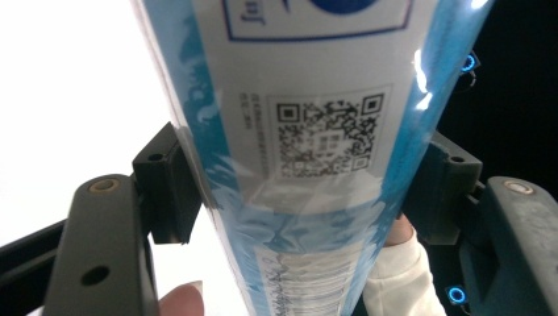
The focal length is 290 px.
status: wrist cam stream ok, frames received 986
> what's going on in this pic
A dark gripper has a shiny blue and white package with a QR code between its jaws, and parts of a person's hands show near the bottom.
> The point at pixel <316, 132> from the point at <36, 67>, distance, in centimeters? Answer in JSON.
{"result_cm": 26}
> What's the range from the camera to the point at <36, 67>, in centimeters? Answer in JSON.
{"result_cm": 22}
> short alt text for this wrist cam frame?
Gripper holding blue-and-white plastic package
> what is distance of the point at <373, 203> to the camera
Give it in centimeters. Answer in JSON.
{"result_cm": 7}
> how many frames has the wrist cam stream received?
It has received 986 frames.
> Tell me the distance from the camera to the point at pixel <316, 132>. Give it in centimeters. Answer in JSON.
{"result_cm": 6}
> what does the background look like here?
It's bright white on the left and very dark on the right, with a few small blue rings of light.
